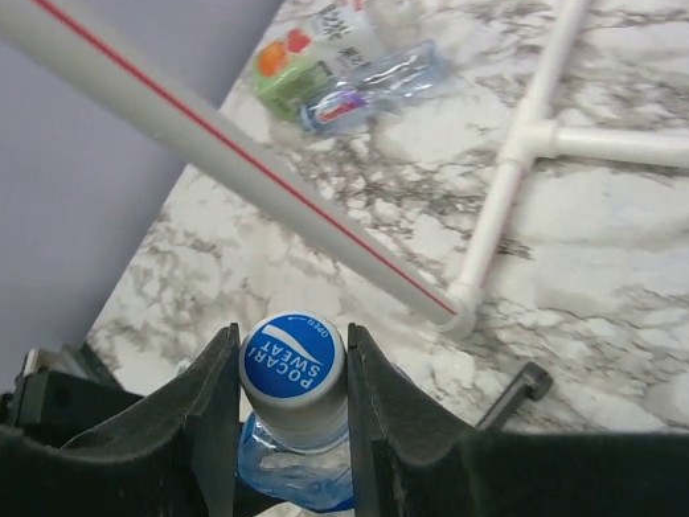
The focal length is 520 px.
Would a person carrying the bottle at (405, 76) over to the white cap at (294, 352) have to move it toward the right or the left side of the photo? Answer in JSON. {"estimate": "left"}
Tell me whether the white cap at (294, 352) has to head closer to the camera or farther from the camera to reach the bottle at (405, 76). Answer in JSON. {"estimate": "farther"}
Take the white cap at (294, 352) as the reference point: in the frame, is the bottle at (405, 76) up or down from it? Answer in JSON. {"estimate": "up"}
